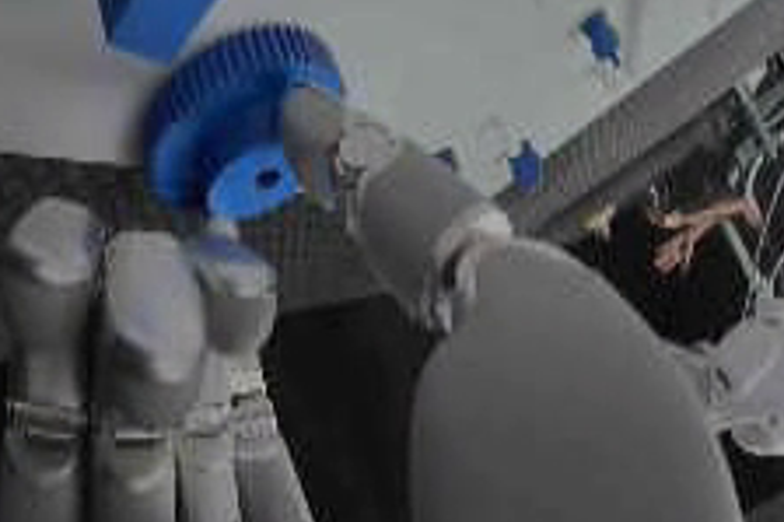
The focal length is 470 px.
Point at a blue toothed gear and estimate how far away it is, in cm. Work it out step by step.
Location: (215, 131)
Edges: (195, 207), (283, 24)
Size in pixels = √((283 − 195)² + (207 − 24)²) = 203 px
True size ≈ 5.0 cm
Depth = focal length × true size ÷ size in pixels = 470 × 5.0 ÷ 203 = 11.6 cm
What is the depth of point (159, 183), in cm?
12.2
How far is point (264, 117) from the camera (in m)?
0.11
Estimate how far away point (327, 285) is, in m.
0.38
